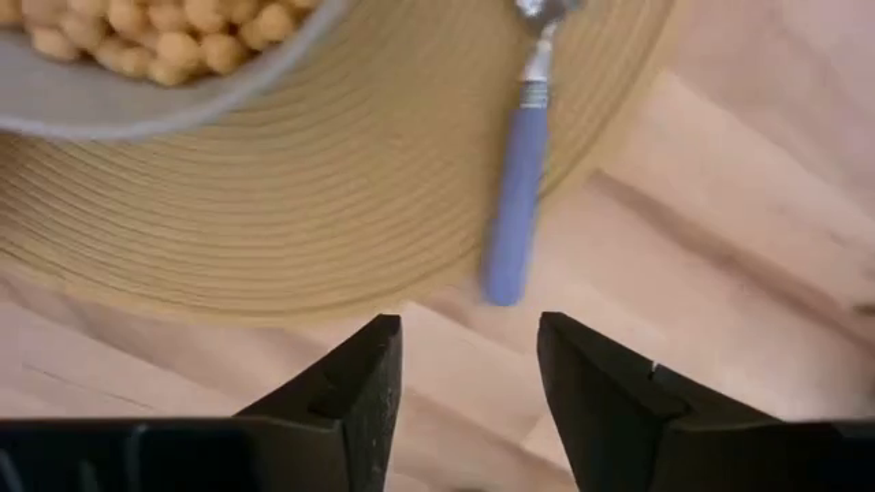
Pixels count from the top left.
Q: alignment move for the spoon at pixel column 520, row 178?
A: 0.9 in right, 0.8 in up
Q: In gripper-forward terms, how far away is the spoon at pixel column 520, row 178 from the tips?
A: around 3.2 in
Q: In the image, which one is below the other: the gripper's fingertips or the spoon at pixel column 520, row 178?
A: the gripper's fingertips
